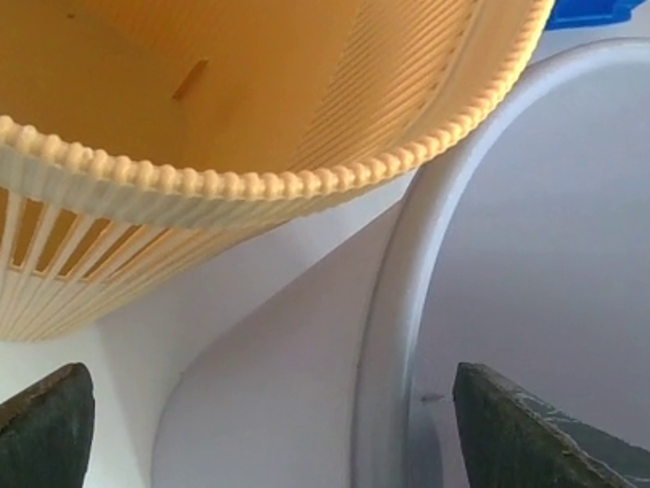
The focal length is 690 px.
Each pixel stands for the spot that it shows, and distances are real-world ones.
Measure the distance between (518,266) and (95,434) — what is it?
0.765 ft

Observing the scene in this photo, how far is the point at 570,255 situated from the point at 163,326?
0.225 meters

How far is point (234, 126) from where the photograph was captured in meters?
0.386

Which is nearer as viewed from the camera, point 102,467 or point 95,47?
point 102,467

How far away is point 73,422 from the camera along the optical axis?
0.424 feet

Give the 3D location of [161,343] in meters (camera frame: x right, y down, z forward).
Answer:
(-0.093, 0.057, 0.384)

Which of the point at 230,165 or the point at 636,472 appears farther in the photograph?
the point at 230,165

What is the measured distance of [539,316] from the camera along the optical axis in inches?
10.71

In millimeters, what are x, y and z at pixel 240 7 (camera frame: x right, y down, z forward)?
(-45, -123, 369)

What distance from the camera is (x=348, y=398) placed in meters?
0.134

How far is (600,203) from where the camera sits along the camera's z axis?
25.0 centimetres

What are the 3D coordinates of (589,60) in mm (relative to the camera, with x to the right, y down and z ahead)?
(68, -47, 189)

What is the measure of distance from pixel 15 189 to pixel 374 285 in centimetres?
7.4

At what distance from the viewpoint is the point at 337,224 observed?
1.515ft

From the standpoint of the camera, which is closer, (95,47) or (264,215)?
(264,215)

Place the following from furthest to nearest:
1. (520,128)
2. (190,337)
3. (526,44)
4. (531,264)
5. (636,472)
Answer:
(190,337), (531,264), (520,128), (526,44), (636,472)

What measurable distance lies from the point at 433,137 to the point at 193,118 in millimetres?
335

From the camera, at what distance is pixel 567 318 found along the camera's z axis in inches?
10.69

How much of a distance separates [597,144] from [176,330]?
25.1 centimetres

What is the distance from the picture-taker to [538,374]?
27.6 centimetres

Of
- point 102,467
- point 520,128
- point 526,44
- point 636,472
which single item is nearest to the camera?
point 636,472

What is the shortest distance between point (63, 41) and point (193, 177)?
36.3 centimetres

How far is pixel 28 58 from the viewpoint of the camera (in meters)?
0.392
